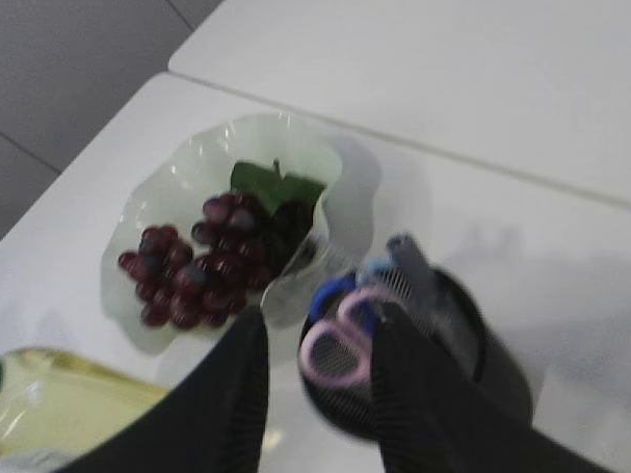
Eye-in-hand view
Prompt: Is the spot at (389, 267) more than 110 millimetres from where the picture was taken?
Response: Yes.

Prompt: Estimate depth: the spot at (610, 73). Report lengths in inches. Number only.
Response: 13.7

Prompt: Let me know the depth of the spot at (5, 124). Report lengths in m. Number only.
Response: 0.908

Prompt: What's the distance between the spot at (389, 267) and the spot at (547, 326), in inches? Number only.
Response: 4.7

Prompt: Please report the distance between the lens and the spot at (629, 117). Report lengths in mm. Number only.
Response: 324

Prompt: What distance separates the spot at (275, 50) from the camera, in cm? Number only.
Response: 59.4

